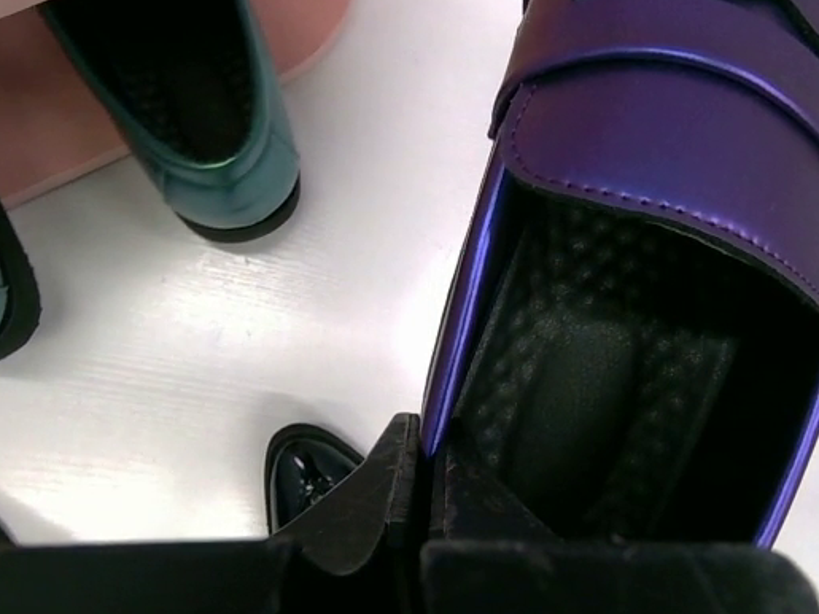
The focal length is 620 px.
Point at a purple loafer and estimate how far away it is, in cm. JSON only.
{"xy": [673, 256], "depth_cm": 15.8}
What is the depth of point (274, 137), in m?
0.279
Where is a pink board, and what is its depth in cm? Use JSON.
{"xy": [34, 129], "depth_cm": 33.1}
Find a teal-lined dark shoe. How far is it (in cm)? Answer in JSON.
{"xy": [164, 42], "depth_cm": 29.2}
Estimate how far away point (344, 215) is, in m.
0.395
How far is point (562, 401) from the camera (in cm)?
15.9
